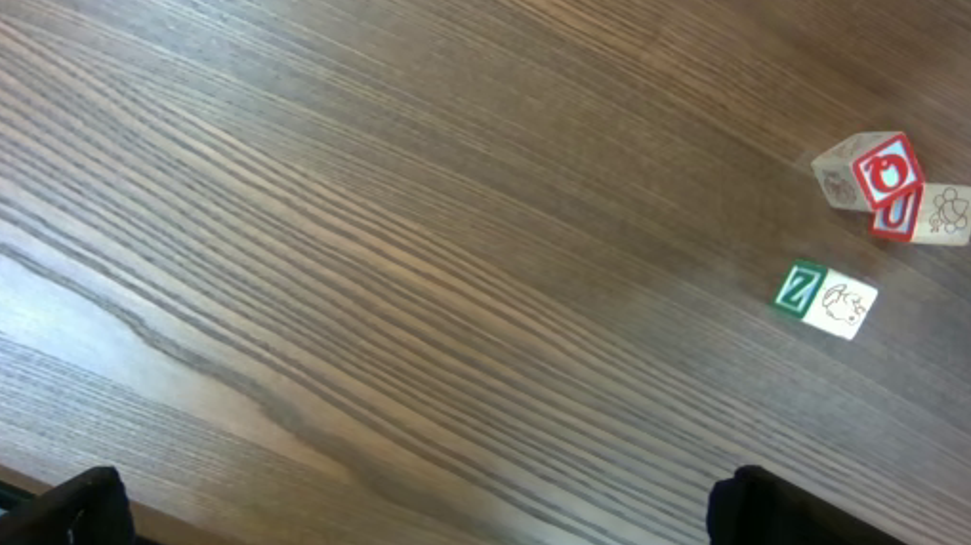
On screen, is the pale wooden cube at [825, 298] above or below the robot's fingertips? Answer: above
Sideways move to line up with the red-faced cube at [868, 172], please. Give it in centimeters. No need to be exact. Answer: 21 cm to the right
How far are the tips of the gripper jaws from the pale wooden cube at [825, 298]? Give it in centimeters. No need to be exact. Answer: 30 cm
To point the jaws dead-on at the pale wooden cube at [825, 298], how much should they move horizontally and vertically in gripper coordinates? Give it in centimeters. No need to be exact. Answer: 20 cm to the right / 7 cm down
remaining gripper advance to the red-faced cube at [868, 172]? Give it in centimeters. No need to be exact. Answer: 22 cm
